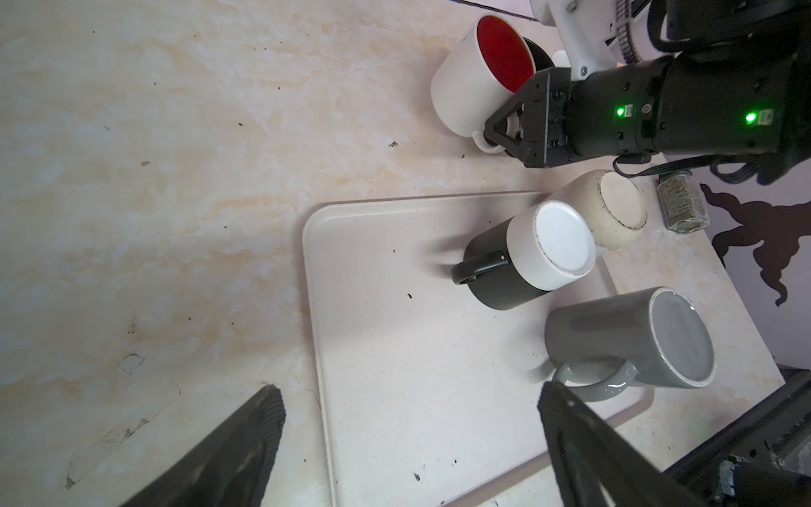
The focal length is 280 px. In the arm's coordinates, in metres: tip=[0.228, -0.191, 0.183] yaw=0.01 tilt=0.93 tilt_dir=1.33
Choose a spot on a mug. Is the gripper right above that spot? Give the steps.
Mug: at (465, 88)
Going straight down, the gripper lands at: (346, 388)
Offset right in the picture ≈ 0.088 m
Offset up in the picture ≈ 0.257 m
Picture right, in the arm's axes = (cos(yaw), sin(yaw)) = (cos(0.01), sin(0.01)) = (1.000, 0.010)
Picture up, in the arm's axes = (-sin(yaw), cos(yaw)) = (-0.010, 1.000)
Move = offset right * picture right + offset up * picture up = 0.088 * (1.000, 0.010) + 0.257 * (-0.010, 1.000) = (0.085, 0.258) m
Target = tip + move = (0.228, -0.191) + (0.085, 0.258) = (0.313, 0.067) m
Distance to move = sqrt(0.085^2 + 0.258^2) = 0.272 m
Lined up (within 0.02 m)? 0.272 >= 0.02, so no
